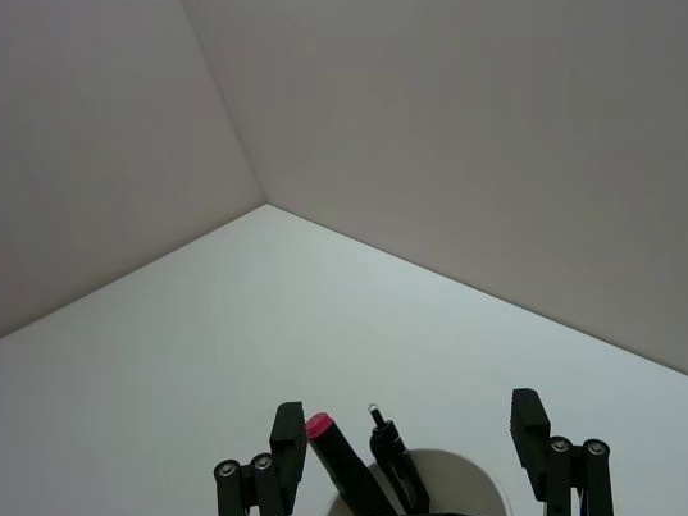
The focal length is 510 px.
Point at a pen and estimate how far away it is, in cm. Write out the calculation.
Location: (388, 448)
Endpoints: (381, 467), (409, 453)
Size in the image = √((409 − 381)² + (467 − 453)²) = 31 px
Actual size ≈ 1.6 cm
Distance from the camera = focal length × actual size / size in the image = 510 × 1.6 / 31 = 26.3 cm
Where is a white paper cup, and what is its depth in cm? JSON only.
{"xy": [463, 489], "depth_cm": 24.9}
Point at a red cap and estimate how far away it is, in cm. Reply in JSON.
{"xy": [319, 421], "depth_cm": 24.0}
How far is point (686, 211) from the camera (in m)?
0.324
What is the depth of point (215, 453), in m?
0.448
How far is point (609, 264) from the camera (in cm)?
39.6
